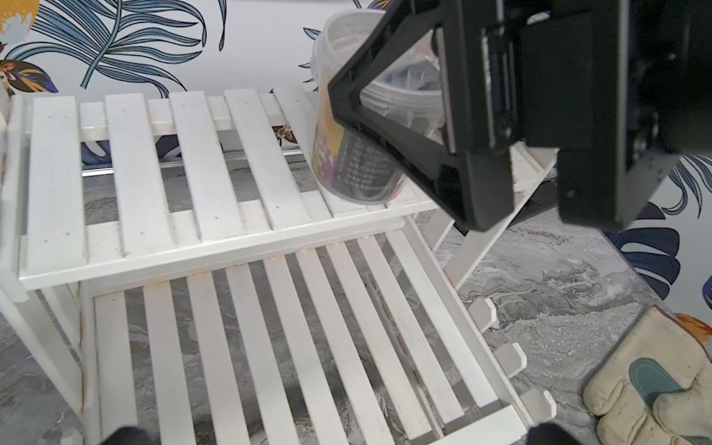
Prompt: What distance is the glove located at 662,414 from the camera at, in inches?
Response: approx. 19.3 in

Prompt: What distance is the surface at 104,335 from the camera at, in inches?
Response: approx. 11.0 in

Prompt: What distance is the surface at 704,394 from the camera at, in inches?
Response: approx. 20.8 in

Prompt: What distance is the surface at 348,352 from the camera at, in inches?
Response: approx. 12.5 in

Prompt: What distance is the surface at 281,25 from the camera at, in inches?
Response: approx. 20.2 in

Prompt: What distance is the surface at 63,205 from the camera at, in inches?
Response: approx. 6.5 in

